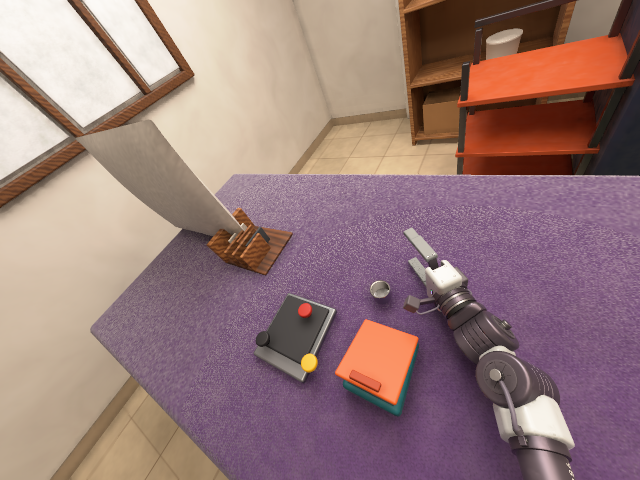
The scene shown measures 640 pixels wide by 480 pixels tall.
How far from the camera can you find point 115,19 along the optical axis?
4.123ft

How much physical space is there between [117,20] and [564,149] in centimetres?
226.5

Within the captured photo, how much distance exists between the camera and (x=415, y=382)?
0.479 metres

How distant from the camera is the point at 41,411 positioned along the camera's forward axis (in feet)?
4.114

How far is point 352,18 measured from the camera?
83.30 inches

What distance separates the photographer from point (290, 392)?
1.796ft

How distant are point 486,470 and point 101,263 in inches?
69.78

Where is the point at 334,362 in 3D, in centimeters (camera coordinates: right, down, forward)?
(3.2, 27.4, 55.5)

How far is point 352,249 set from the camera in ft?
2.432

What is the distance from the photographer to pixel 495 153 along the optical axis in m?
1.278

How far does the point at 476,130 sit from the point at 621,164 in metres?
0.627

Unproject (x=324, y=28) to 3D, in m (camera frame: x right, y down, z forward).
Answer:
(0.041, -1.931, 2.267)

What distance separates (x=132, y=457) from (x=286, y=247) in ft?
5.000

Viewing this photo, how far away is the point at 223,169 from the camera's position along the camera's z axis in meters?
1.895

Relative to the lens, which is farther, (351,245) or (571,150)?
(571,150)

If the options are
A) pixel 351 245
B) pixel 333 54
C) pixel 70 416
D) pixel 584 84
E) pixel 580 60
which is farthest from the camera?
pixel 333 54

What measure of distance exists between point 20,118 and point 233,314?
1.293m

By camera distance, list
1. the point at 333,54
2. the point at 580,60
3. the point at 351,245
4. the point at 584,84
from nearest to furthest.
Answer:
the point at 351,245 < the point at 584,84 < the point at 580,60 < the point at 333,54

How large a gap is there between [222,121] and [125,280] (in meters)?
1.248

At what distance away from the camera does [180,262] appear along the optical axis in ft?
3.329

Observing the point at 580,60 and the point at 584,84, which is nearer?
the point at 584,84

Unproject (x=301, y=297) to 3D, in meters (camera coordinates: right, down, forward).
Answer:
(-0.050, 0.157, 0.676)

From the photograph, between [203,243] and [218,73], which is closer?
[203,243]
